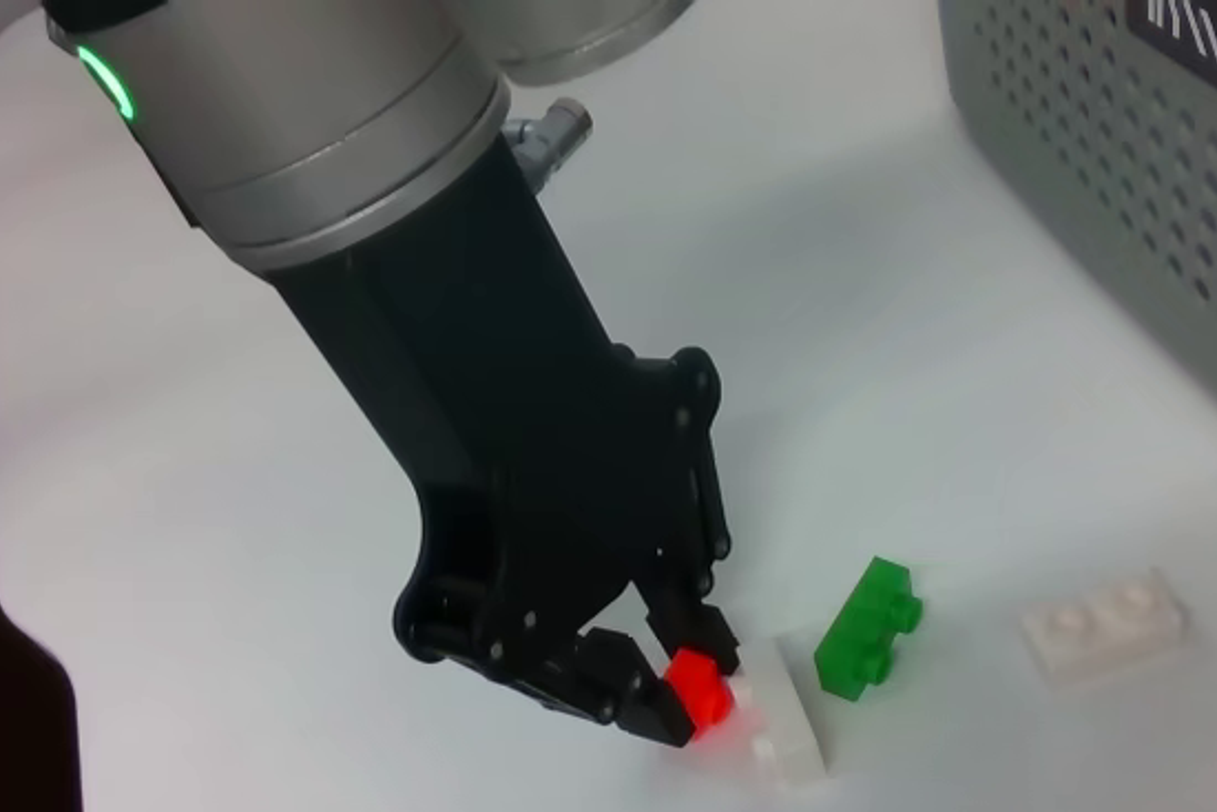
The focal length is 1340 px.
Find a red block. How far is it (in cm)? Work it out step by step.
Position in the image: (695, 684)
Endpoints: (679, 649), (718, 724)
Size in the image = sqrt((718 - 679)**2 + (724 - 649)**2) = 85 px
Actual size ~ 2.0 cm
Distance from the camera = focal length * actual size / size in the image = 1340 * 2.0 / 85 = 31.5 cm
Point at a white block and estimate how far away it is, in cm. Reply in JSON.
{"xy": [788, 733], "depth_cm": 30.9}
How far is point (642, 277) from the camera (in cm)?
43.0
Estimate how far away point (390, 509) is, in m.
0.40
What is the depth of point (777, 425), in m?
0.38
